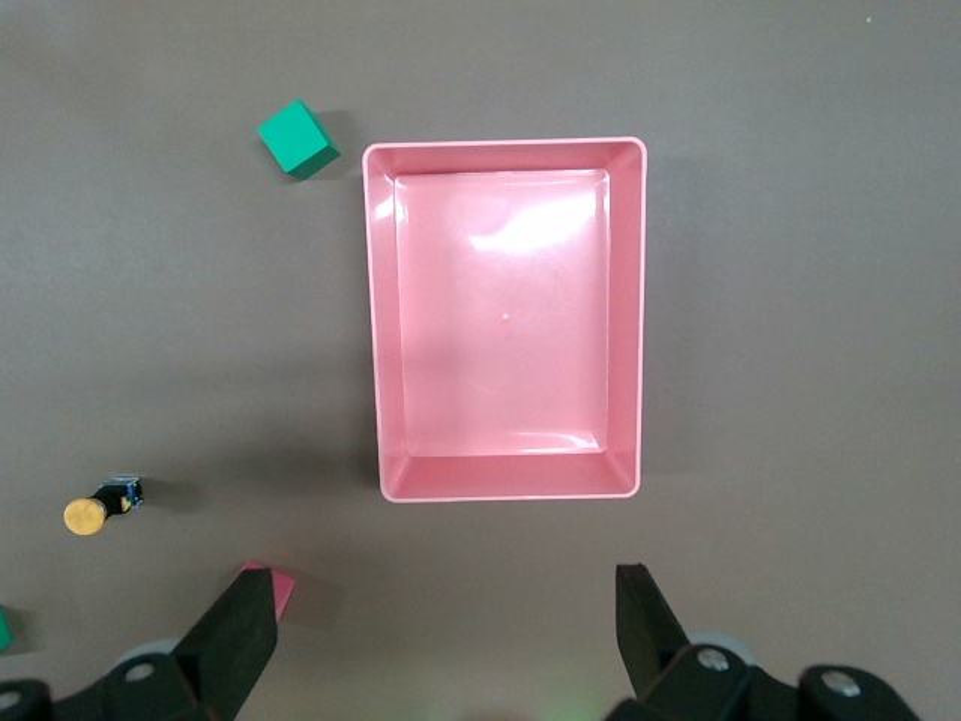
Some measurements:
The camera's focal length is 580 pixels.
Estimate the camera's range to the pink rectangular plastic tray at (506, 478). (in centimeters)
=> approx. 58.3 cm
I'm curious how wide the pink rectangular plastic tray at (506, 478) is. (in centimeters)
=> approx. 24.6 cm
